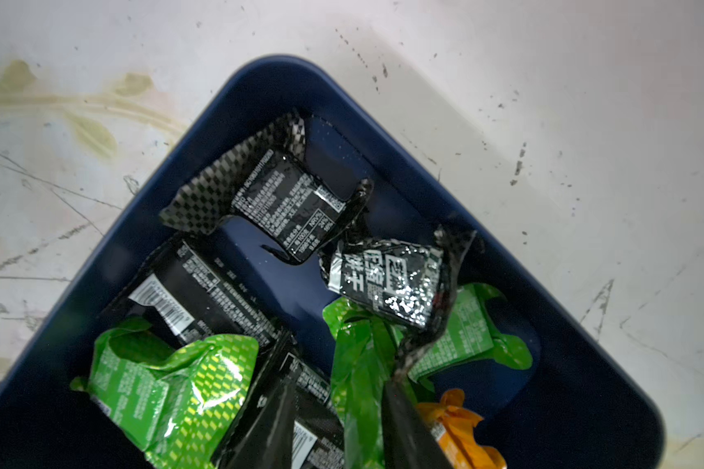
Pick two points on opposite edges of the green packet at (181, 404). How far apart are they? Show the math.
Physical size ≈ 7.0 cm
Edge pixels: (91, 370), (231, 423)
Size in pixels = √((231 − 91)² + (423 − 370)²) = 150 px
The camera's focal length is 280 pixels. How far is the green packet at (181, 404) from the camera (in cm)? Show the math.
Distance = focal length × physical size ÷ size in pixels = 280 × 7.0 ÷ 150 = 13.1 cm
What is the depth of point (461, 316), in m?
0.125
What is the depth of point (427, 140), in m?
0.139
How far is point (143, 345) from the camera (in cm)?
12.9
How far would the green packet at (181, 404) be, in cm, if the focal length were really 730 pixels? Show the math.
Distance = focal length × physical size ÷ size in pixels = 730 × 7.0 ÷ 150 = 34.1 cm
